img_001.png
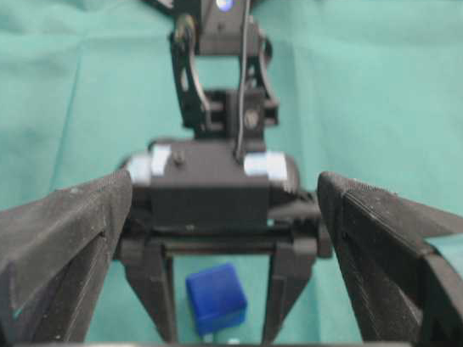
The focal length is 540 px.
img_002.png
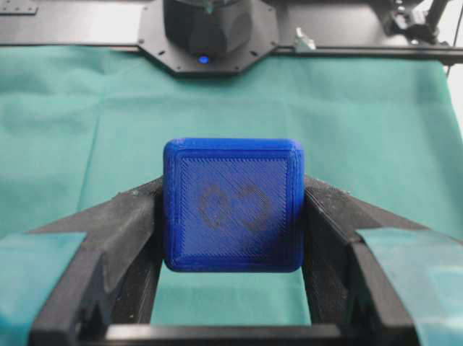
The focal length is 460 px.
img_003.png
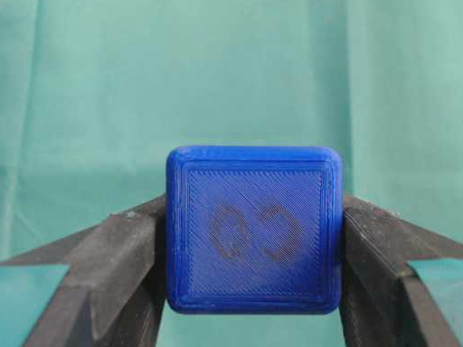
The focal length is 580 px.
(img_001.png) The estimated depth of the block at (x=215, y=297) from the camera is 39.3 centimeters.
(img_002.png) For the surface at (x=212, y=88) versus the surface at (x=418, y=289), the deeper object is the surface at (x=212, y=88).
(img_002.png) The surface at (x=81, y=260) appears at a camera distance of 9.1 centimeters.
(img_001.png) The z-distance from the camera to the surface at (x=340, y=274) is 46.3 centimeters.
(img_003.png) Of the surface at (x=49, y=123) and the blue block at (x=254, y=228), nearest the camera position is the blue block at (x=254, y=228).
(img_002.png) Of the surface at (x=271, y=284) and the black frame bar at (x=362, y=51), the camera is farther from the black frame bar at (x=362, y=51).
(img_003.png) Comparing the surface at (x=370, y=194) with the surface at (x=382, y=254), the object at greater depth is the surface at (x=370, y=194).
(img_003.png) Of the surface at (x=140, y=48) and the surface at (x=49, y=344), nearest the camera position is the surface at (x=49, y=344).
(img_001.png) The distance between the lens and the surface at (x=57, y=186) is 49.5 centimeters.
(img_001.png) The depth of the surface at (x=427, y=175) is 52.4 centimeters.
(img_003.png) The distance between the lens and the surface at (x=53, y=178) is 41.4 centimeters.
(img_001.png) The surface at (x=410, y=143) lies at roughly 54.4 centimeters from the camera.
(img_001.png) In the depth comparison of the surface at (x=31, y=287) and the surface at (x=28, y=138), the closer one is the surface at (x=31, y=287).
